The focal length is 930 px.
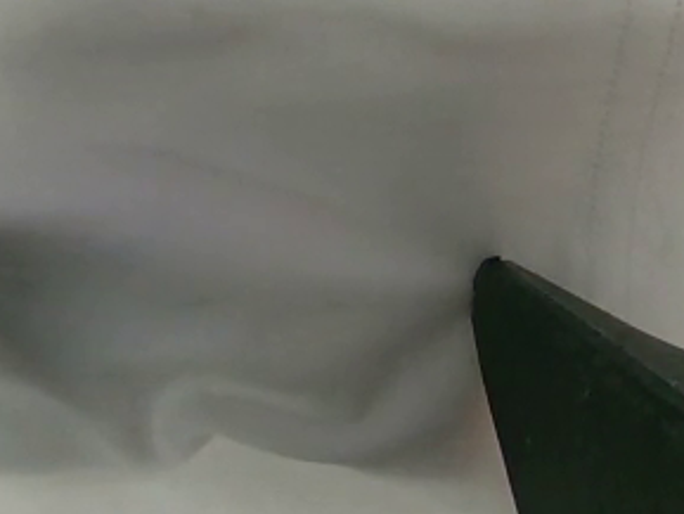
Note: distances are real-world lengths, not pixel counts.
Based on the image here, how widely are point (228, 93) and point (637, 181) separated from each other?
0.066 metres

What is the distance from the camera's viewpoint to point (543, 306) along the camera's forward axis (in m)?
0.126

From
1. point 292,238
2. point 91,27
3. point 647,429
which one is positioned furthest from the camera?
point 292,238

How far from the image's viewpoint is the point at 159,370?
0.156 meters

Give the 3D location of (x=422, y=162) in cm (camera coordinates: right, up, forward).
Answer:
(1.2, 1.5, 14.6)

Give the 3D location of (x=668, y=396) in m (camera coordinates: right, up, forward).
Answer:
(0.031, -0.013, 0.094)

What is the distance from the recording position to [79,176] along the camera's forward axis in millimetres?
137

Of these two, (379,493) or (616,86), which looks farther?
(379,493)

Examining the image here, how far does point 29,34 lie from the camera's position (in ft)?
0.412

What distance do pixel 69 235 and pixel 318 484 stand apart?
2.67 inches

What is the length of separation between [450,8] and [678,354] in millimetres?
55

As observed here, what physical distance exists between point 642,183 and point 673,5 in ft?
0.094

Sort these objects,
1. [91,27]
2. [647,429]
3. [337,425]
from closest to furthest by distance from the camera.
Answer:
[647,429] < [91,27] < [337,425]

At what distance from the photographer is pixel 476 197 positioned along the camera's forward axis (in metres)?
0.150

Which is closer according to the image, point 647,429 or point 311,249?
point 647,429

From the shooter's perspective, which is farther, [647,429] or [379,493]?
[379,493]

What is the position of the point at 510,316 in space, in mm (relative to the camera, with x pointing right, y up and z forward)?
(23, -8, 137)

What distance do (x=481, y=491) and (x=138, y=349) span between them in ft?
0.230

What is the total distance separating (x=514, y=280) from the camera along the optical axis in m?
0.137

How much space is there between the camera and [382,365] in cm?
16.2

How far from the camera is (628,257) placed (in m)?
0.158

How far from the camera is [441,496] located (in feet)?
0.592

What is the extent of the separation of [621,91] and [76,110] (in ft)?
0.266
